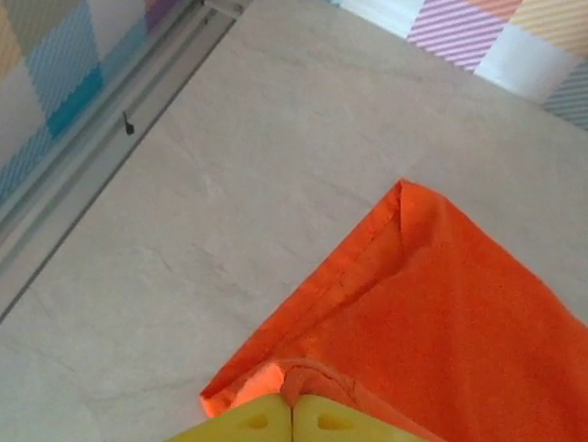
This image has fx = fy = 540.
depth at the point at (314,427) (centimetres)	8
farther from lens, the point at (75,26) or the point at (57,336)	point at (75,26)
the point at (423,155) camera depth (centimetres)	56
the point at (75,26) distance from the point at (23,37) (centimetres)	7
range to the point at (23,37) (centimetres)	42
